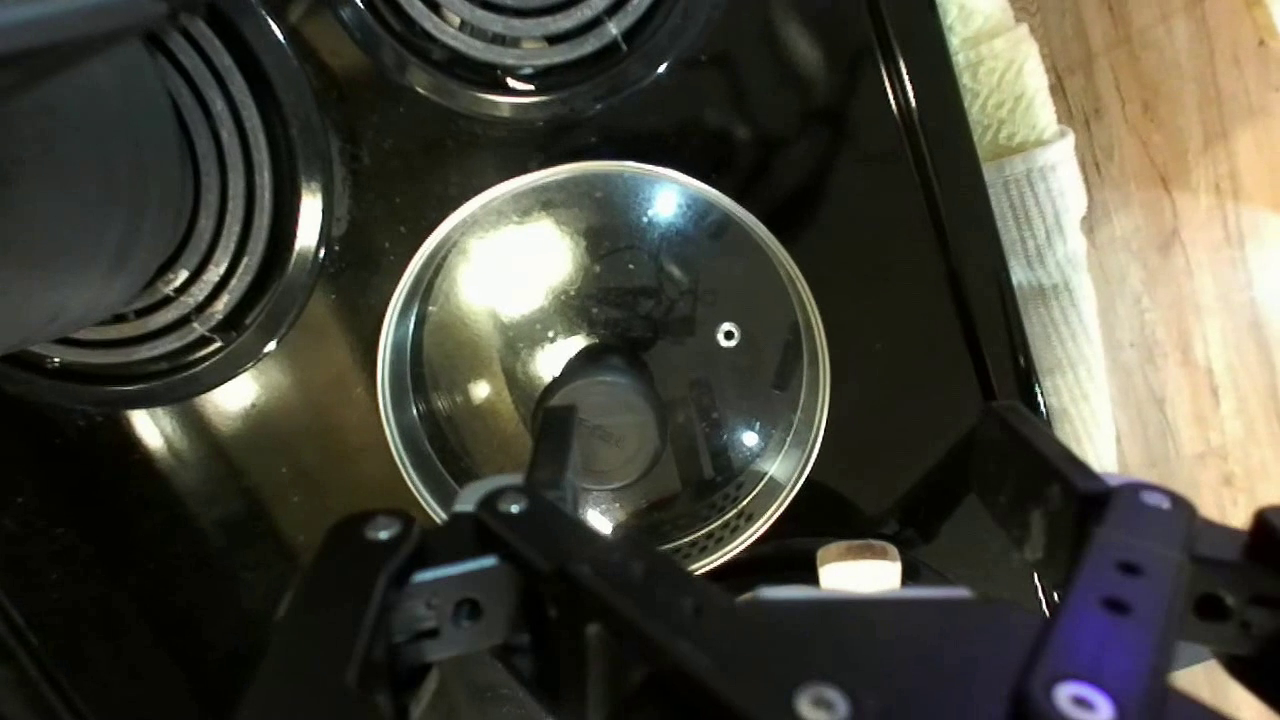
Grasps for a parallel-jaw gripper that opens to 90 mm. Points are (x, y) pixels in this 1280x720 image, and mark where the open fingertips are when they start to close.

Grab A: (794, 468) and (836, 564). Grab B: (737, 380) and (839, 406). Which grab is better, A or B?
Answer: B

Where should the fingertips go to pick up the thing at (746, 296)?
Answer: [[477, 178], [553, 271]]

